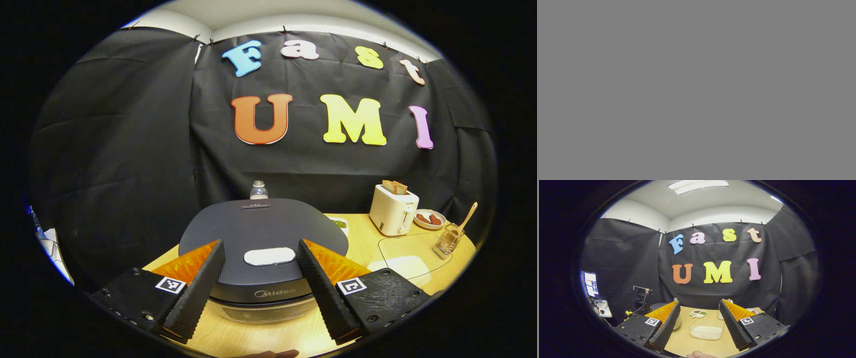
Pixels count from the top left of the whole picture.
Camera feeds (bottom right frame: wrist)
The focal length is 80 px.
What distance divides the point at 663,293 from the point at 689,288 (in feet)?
1.469

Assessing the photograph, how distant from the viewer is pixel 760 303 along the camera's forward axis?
686mm

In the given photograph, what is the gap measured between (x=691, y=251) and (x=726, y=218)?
107.3 cm

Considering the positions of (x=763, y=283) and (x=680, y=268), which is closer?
(x=763, y=283)

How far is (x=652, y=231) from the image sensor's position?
1108 mm

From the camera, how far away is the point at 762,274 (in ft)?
2.409

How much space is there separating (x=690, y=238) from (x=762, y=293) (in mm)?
1351

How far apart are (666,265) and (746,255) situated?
3.726 ft

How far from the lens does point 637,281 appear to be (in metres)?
0.925

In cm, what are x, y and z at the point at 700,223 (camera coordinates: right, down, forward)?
(5.1, -95.5, 116.3)

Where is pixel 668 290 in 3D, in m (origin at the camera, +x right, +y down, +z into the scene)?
(-0.442, 0.329, 1.074)

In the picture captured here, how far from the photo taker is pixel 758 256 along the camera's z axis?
0.781 meters

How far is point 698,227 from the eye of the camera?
3.709ft

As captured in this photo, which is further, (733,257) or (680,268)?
(680,268)

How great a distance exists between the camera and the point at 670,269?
111.6 centimetres

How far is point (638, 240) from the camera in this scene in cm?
97.3

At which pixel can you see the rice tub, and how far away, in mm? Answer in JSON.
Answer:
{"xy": [707, 329], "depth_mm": 427}

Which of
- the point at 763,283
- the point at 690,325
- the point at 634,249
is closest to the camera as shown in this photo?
the point at 690,325
